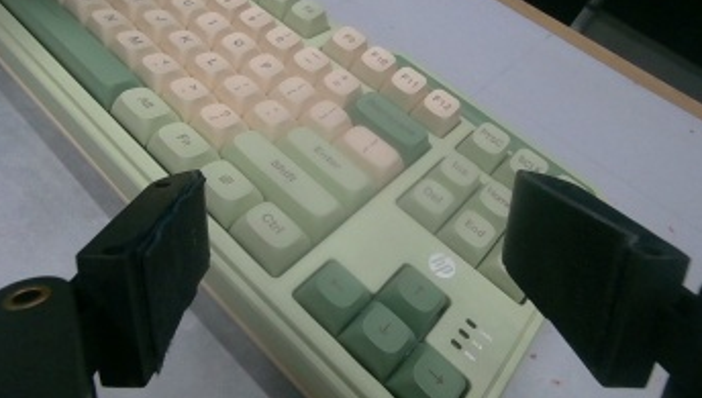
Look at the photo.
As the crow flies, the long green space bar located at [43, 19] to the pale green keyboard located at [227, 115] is 9 cm.
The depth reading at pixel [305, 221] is 15 cm.
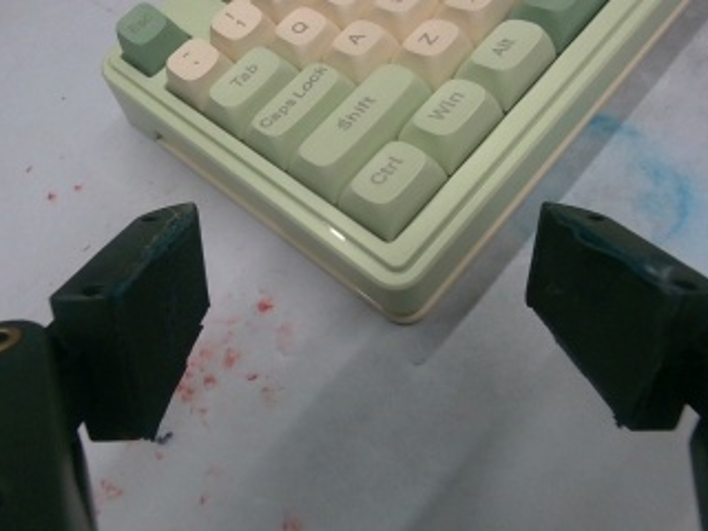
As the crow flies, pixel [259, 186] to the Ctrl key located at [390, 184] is 4 cm.
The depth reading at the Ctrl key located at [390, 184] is 11 cm.
